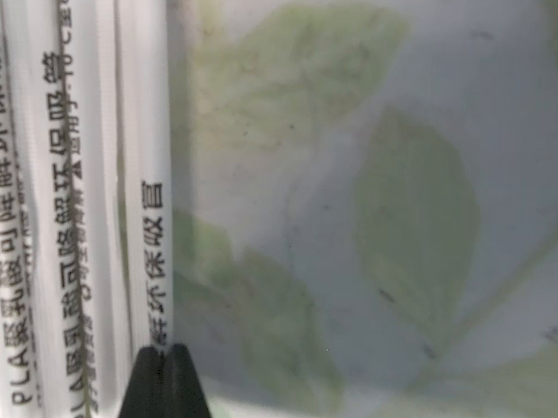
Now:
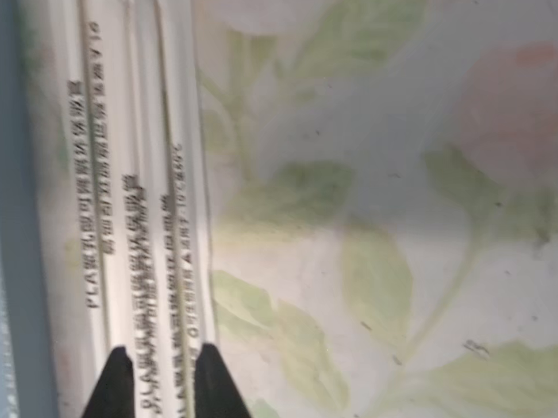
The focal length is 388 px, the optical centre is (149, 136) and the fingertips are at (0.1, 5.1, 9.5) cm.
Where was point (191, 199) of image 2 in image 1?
[87, 63]
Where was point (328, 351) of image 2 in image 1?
[318, 330]
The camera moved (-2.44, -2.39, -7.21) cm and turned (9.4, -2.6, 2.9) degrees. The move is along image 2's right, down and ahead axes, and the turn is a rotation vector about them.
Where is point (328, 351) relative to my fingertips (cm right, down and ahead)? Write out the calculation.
Match in image 1: (318, 330)
Lens distortion: small, but non-square pixels can throw off triangulation
Depth ≈ 15.6 cm
Right of the camera ≈ 7.2 cm
Down from the camera ≈ 8.1 cm
From the fingertips = (right, down, depth) - fingertips = (7.2, 8.1, 15.6) - (0.1, 5.1, 9.5) = (7.1, 3.0, 6.1) cm
Between the fingers? no
